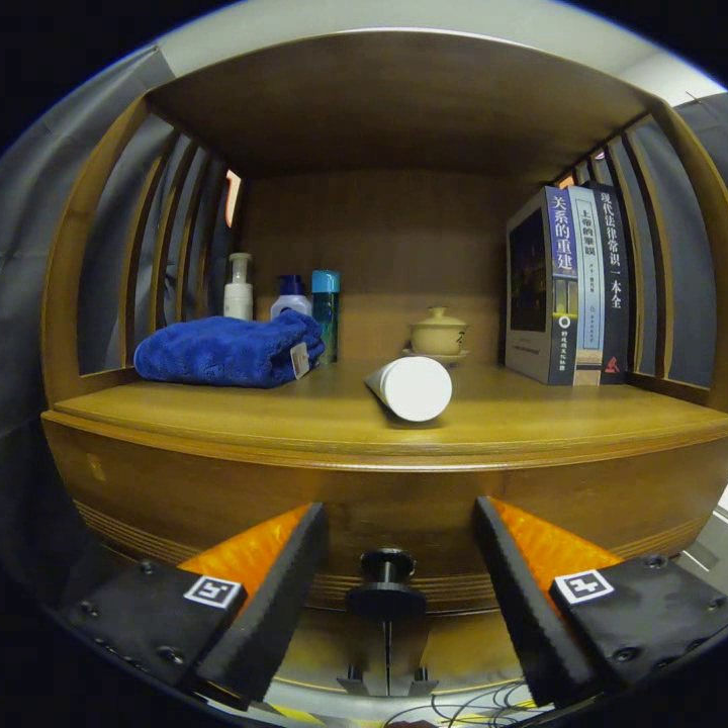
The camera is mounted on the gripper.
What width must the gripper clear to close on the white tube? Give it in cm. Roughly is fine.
5 centimetres
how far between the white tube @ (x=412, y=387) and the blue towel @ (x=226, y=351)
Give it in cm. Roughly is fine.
21 centimetres
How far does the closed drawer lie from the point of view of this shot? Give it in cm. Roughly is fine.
16 centimetres
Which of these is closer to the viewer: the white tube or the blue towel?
The white tube
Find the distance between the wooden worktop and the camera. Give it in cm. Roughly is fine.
21 centimetres
